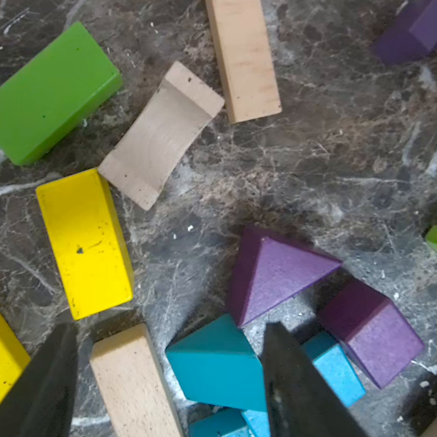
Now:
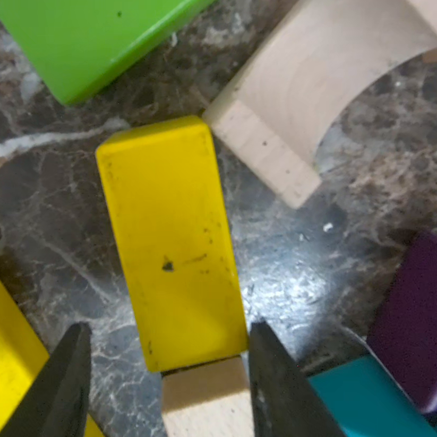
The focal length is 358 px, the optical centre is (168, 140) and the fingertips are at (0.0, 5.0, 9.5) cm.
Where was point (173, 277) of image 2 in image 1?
[83, 256]
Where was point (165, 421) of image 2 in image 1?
[92, 365]
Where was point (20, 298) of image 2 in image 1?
out of view
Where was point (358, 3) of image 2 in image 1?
[174, 99]
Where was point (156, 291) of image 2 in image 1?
[74, 266]
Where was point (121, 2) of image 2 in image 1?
[44, 110]
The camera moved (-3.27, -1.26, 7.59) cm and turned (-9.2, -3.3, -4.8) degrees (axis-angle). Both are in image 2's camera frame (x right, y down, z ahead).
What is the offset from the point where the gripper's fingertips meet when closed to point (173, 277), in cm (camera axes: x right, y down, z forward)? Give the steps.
In image 1: (83, 256)
Lens distortion: small
With the camera's turn undone = (83, 256) rotated by (9.2, 3.3, 4.8) degrees = (101, 188)
Shift in y = 188 - 277 = -89 px
Pixels from centre = 188 - 140 = 48 px
Depth = (focal length · move down - pixels from centre · move ahead) / shift = (358 · (-1.26) - 48 · 7.59) / (-89) = (-451.08 - 364.32) / (-89) = -815.4 / (-89) = 9.2 cm
Right of the camera ≈ 0.1 cm
Down from the camera ≈ 3.3 cm
From the fingertips = (right, down, depth) - fingertips = (0.1, 3.3, 9.2) - (0.0, 5.0, 9.5) = (0.1, -1.7, -0.3) cm
Would closing now pinch that exact spot? maybe
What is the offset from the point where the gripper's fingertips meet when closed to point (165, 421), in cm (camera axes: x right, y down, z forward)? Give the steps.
In image 1: (92, 365)
Lens distortion: small
With the camera's turn undone = (92, 365) rotated by (9.2, 3.3, 4.8) degrees = (104, 284)
Shift in y = 284 - 421 = -137 px
Pixels from centre = 284 - 140 = 144 px
Depth = (focal length · move down - pixels from centre · move ahead) / shift = (358 · (-1.26) - 144 · 7.59) / (-137) = (-451.08 - 1092.96) / (-137) = -1544.04 / (-137) = 11.3 cm
Right of the camera ≈ -0.1 cm
Down from the camera ≈ 8.4 cm
From the fingertips = (right, down, depth) - fingertips = (-0.1, 8.4, 11.3) - (0.0, 5.0, 9.5) = (-0.1, 3.4, 1.8) cm
Would closing now pinch that exact spot? no
